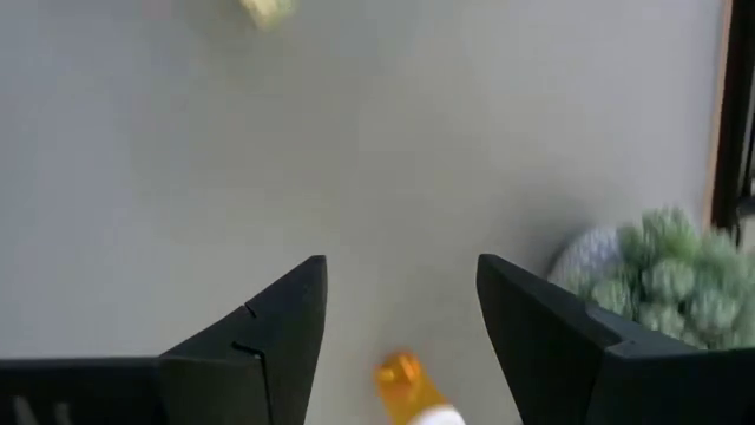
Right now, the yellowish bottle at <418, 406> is 18.3 centimeters from the gripper tips.
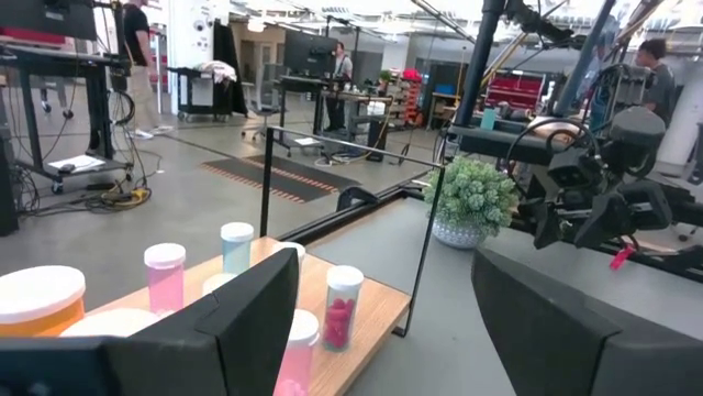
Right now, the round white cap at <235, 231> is 27.0 centimeters from the gripper tips.
